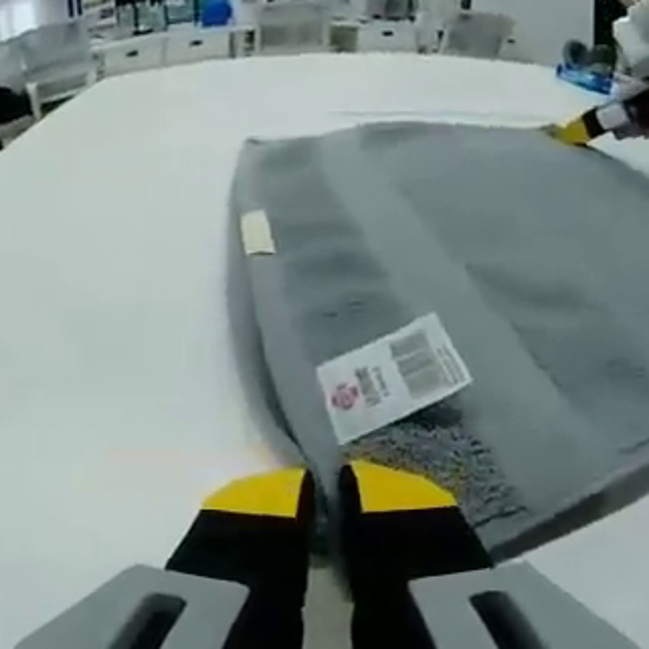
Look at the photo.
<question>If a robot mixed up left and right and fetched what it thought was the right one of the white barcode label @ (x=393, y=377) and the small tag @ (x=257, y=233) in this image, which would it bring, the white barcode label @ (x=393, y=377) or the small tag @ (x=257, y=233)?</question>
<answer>the small tag</answer>
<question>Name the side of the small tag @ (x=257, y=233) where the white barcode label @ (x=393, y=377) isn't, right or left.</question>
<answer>left</answer>
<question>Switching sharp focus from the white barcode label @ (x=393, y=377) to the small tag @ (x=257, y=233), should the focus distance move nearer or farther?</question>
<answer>farther</answer>
